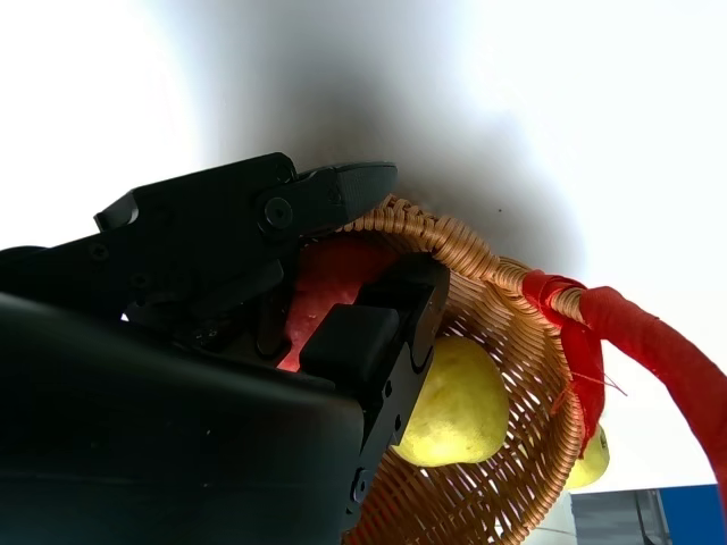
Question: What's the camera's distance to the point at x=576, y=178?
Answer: It's roughly 18.6 cm from the lens.

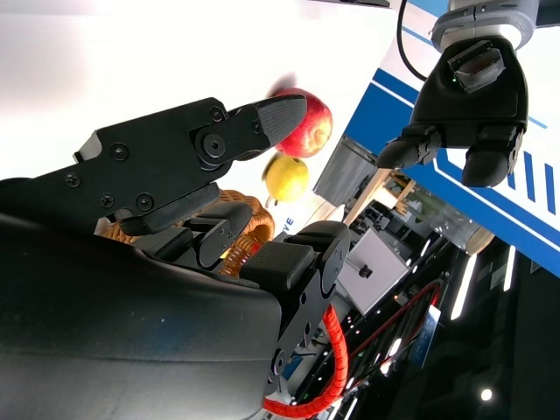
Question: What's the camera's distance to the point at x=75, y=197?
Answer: It's roughly 6.6 cm from the lens.

